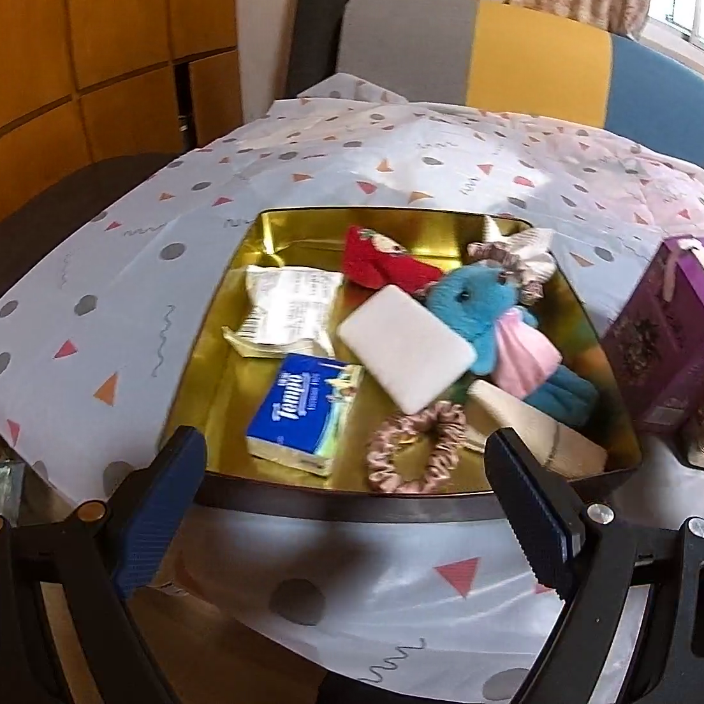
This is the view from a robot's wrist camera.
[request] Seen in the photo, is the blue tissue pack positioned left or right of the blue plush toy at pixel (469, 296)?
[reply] left
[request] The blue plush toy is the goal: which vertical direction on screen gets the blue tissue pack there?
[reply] up
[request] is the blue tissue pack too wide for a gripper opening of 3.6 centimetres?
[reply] yep
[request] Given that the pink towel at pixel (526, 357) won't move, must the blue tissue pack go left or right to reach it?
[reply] right
